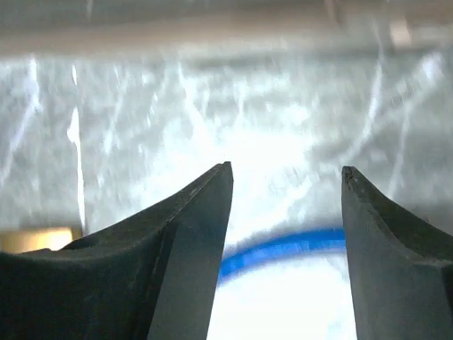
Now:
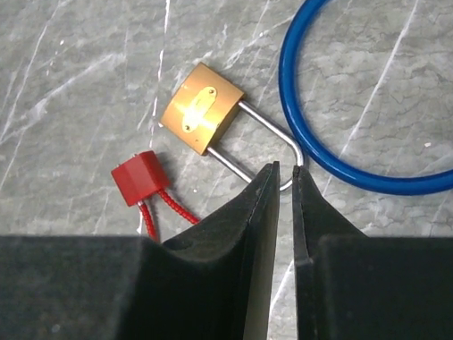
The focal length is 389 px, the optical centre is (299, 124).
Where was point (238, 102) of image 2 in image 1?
out of view
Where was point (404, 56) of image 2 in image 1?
hidden
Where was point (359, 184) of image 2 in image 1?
out of view
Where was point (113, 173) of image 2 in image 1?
out of view
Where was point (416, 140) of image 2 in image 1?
out of view
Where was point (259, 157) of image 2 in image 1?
out of view
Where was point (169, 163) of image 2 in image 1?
out of view
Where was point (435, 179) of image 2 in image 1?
out of view
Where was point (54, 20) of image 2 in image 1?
out of view
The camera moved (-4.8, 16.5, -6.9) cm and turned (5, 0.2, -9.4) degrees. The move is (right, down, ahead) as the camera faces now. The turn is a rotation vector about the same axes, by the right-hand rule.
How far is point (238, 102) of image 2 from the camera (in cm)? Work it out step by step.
Match in image 1: out of view, so can't triangulate
Depth ≈ 28.7 cm
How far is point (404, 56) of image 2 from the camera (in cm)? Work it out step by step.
Match in image 1: hidden, so can't triangulate
Depth ≈ 27.8 cm
